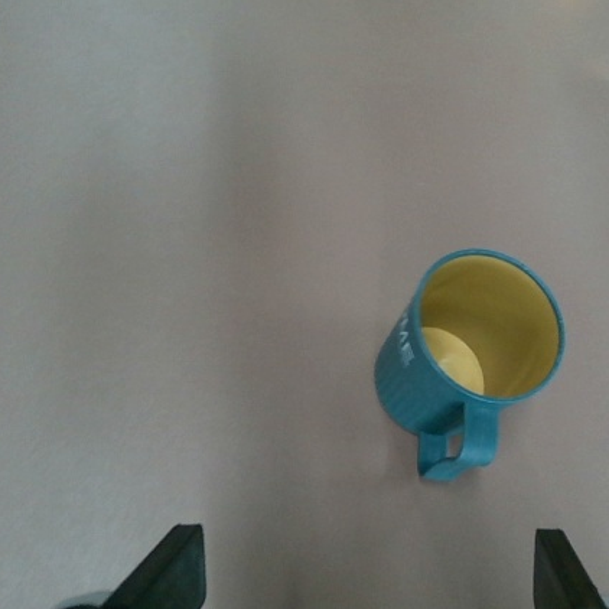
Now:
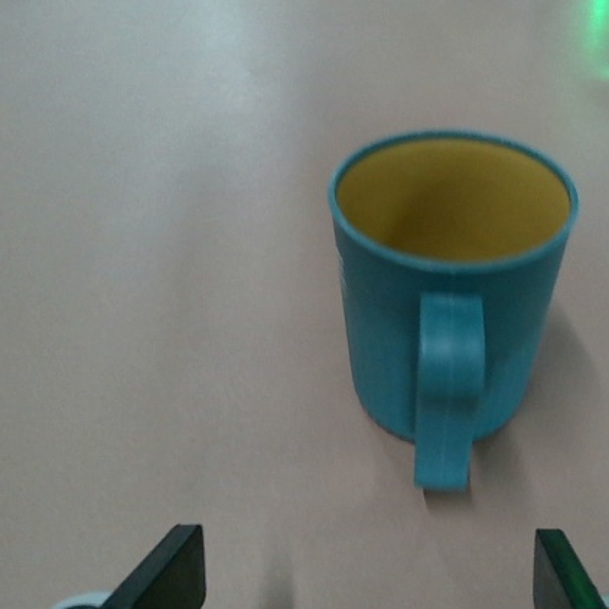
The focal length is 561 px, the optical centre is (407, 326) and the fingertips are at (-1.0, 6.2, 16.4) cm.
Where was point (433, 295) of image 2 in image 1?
[473, 405]
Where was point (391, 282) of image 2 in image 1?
[447, 391]
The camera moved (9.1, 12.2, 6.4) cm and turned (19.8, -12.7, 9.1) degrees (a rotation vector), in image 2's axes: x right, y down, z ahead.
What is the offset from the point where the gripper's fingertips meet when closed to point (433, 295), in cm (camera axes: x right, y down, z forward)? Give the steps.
In image 1: (473, 405)
Lens distortion: small
Without the rotation = (473, 405) rotated by (-19.8, 12.7, -9.1) degrees = (653, 608)
Disparity in y = 608 - 295 = 313 px
Pixels from centre = 608 - 326 = 282 px
Depth = (focal length × move down - pixels from centre × move ahead) / disparity = (561 × 12.2 - 282 × 6.4) / 313 = (6844.2 - 1804.8) / 313 = 5039.4 / 313 = 16.1 cm
Right of the camera = (x - centre x) × depth / focal length = (433 - 407) × 16.1 / 561 = 0.7 cm
Down from the camera = (y - centre y) × depth / focal length = (295 - 326) × 16.1 / 561 = -0.9 cm
Offset = (right, down, depth) - fingertips = (0.7, -0.9, 16.1) - (-1.0, 6.2, 16.4) = (1.7, -7.1, -0.3) cm
If I closed now, would that point be between the fingertips? no
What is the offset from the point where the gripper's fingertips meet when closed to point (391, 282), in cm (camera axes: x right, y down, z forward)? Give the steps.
In image 1: (447, 391)
Lens distortion: small
Without the rotation = (447, 391) rotated by (-19.8, 12.7, -9.1) degrees = (617, 593)
Disparity in y = 593 - 282 = 311 px
Pixels from centre = 593 - 326 = 267 px
Depth = (focal length × move down - pixels from centre × move ahead) / disparity = (561 × 12.2 - 267 × 6.4) / 311 = (6844.2 - 1708.8) / 311 = 5135.4 / 311 = 16.5 cm
Right of the camera = (x - centre x) × depth / focal length = (391 - 407) × 16.5 / 561 = -0.5 cm
Down from the camera = (y - centre y) × depth / focal length = (282 - 326) × 16.5 / 561 = -1.3 cm
Offset = (right, down, depth) - fingertips = (-0.5, -1.3, 16.5) - (-1.0, 6.2, 16.4) = (0.5, -7.5, 0.1) cm
If I closed now, would that point be between the fingertips? no
